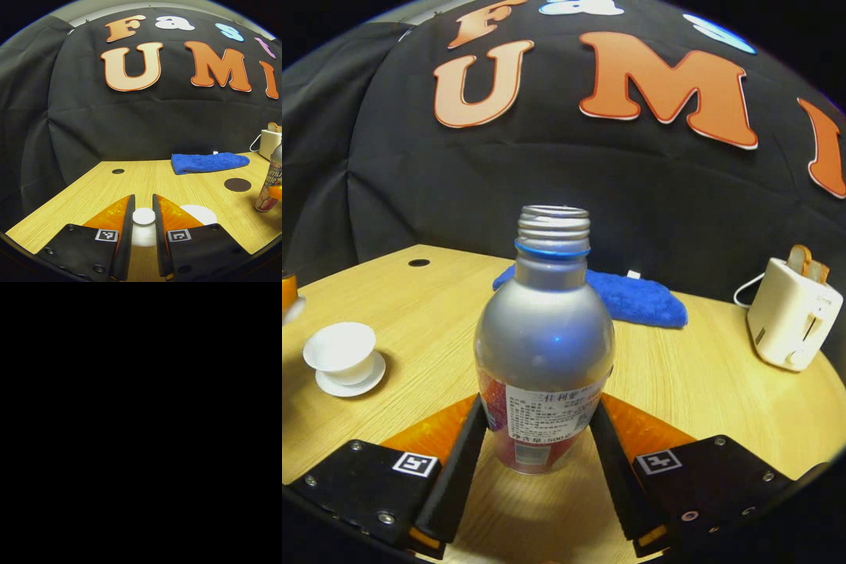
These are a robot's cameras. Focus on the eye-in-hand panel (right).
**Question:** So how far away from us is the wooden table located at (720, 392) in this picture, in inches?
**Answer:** 9.7in

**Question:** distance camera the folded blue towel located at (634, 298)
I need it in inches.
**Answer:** 17.1in

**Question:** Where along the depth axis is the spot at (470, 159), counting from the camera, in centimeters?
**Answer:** 47.1cm

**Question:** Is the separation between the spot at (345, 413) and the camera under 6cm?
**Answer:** no

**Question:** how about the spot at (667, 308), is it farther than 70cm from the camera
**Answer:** no

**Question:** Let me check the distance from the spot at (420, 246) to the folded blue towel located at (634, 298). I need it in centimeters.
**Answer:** 58.1cm

